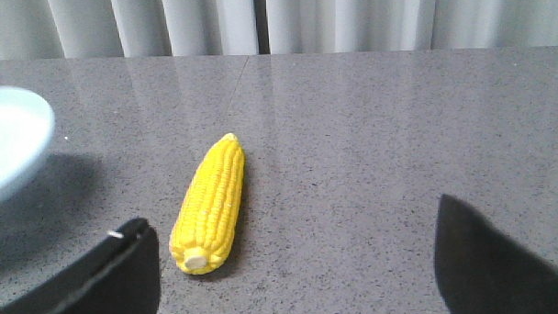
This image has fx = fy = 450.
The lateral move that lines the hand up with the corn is 2.8 in left.
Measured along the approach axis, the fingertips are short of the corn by 9.0 in.
